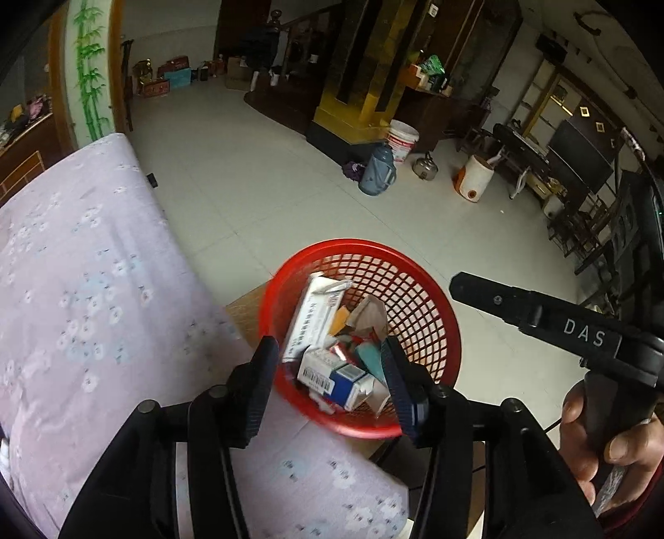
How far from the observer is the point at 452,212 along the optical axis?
1.909 meters

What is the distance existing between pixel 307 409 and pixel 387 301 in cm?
19.4

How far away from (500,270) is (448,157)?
1.751 metres

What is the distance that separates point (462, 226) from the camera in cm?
183.2

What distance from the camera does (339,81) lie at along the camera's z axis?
1456mm

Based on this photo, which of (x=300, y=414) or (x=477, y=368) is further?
(x=477, y=368)

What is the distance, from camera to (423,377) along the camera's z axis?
0.085 metres

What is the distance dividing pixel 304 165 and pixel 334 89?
0.644 metres

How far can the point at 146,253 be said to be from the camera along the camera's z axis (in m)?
0.243

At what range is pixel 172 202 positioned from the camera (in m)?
1.271

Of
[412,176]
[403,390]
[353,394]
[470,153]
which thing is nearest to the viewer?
[403,390]

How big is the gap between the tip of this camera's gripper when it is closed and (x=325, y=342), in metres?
0.196

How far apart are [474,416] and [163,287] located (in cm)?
27.6

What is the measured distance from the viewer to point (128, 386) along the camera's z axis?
0.539 ft

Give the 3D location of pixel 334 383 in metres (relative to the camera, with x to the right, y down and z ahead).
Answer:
(0.004, 0.112, 0.249)

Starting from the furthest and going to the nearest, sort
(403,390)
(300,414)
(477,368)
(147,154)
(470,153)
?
1. (470,153)
2. (147,154)
3. (477,368)
4. (300,414)
5. (403,390)

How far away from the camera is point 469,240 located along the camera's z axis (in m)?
1.745

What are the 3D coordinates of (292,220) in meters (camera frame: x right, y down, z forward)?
(-0.212, -0.310, 1.400)

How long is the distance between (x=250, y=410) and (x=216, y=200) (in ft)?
4.994

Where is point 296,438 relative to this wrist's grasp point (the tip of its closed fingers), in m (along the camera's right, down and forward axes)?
(-0.028, 0.100, 0.049)

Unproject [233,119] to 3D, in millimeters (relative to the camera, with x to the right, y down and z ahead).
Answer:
(-952, -1545, 2039)

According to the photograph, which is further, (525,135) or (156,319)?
(525,135)

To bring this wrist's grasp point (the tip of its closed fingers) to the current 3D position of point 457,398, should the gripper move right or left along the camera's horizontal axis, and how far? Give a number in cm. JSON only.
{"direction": "right", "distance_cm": 4.2}

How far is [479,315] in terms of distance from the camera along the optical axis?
1.338 m

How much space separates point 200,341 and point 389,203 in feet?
5.562

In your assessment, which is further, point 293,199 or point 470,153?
point 470,153

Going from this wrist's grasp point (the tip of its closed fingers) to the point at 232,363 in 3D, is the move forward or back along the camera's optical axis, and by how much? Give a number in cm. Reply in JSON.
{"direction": "forward", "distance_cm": 7.4}
